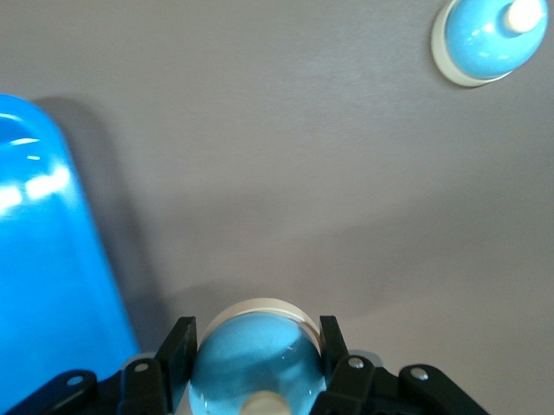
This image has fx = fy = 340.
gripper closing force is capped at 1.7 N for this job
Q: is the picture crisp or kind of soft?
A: a bit soft and blurry
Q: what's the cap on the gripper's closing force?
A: 1.7 N
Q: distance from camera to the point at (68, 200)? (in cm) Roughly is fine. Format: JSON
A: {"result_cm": 20}
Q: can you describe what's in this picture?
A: two light blue domed objects with cream rims and knobs sit on a grey surface, one of them between black gripper fingers, with a shiny bright blue object at the left edge.
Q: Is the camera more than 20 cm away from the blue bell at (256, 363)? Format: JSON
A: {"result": false}
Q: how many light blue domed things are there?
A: two
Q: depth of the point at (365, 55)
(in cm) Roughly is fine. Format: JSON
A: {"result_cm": 23}
